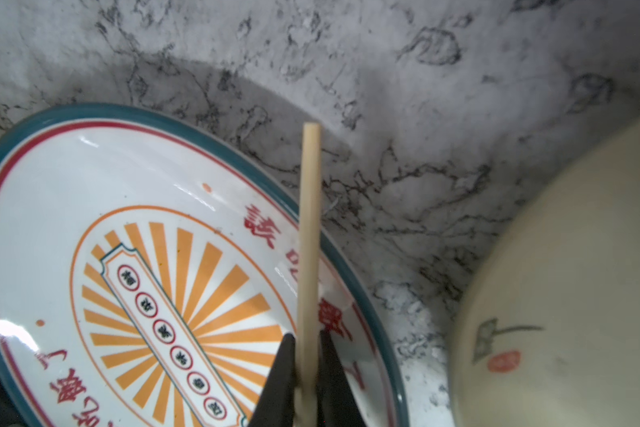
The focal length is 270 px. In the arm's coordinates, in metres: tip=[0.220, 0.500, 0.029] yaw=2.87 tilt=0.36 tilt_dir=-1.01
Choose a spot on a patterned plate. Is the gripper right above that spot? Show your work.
Patterned plate: pixel (132, 233)
Where the gripper would land: (308, 350)
Error right in the picture ≈ -0.077 m
Error up in the picture ≈ 0.030 m
Picture right, in the arm's axes = (cos(yaw), sin(yaw)) = (cos(2.87), sin(2.87)) = (-0.963, 0.268)
Picture up, in the arm's axes = (-sin(yaw), cos(yaw)) = (-0.268, -0.963)
Move = error right × picture right + error up × picture up = -0.077 × (-0.963, 0.268) + 0.030 × (-0.268, -0.963) = (0.066, -0.050) m
Target = tip + move = (0.220, 0.500) + (0.066, -0.050) = (0.286, 0.450) m
Distance to move = √(0.066² + (-0.050)²) = 0.083 m
Lined up (within 0.02 m)? 0.083 ≥ 0.02, so no
